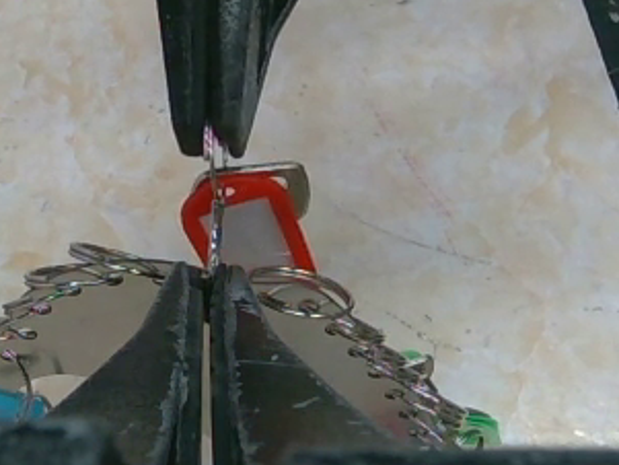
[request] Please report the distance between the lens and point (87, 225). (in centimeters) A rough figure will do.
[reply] 38 cm
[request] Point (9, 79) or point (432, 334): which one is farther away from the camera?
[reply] point (9, 79)
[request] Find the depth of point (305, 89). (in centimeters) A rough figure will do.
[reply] 41 cm
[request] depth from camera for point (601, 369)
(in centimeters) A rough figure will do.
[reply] 30 cm
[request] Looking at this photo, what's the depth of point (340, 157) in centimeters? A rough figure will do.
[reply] 38 cm
